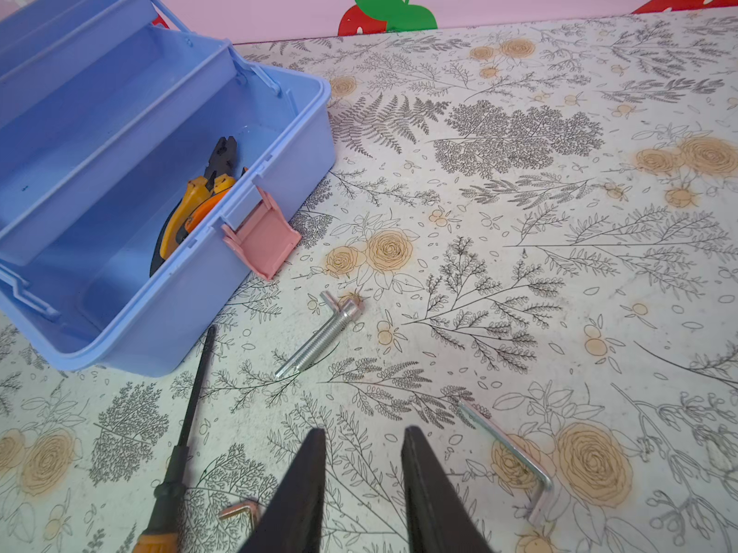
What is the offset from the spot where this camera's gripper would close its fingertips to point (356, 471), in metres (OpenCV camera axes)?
(-0.005, 0.064, 0.098)

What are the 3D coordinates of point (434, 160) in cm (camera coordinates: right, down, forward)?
(6.4, -10.7, 30.3)

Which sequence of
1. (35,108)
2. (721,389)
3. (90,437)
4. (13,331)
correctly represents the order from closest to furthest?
(721,389), (90,437), (35,108), (13,331)

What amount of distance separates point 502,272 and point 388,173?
140mm

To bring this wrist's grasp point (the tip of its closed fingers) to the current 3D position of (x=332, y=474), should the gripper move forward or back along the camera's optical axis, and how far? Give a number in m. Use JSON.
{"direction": "forward", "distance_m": 0.099}

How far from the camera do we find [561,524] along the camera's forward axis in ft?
0.56

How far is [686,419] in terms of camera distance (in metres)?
0.18

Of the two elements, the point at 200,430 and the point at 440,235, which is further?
the point at 440,235

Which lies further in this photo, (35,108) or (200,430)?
(35,108)

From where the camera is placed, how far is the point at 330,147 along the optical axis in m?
0.30

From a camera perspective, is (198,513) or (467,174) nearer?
(198,513)

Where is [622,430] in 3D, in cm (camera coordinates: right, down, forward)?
(14.8, 8.4, 18.5)

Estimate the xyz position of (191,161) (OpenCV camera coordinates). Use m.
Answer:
(-0.188, -0.115, 0.323)

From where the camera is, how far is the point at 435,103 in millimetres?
343

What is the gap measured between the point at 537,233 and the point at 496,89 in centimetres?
18.4

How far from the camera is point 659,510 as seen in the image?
0.549ft

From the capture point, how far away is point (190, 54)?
295 millimetres

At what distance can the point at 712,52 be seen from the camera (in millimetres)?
321

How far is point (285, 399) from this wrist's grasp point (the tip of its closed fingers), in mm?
139

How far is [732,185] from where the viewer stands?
248 millimetres

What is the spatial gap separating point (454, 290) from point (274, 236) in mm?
151

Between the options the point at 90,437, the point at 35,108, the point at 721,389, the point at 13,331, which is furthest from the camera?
the point at 13,331

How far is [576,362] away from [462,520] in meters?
0.18

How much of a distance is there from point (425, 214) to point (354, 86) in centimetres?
20.8

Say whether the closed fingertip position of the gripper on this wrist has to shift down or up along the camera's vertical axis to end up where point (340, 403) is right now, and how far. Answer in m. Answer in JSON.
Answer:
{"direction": "down", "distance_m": 0.032}

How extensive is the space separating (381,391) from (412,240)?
0.12 meters

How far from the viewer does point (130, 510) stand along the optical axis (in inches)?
7.90
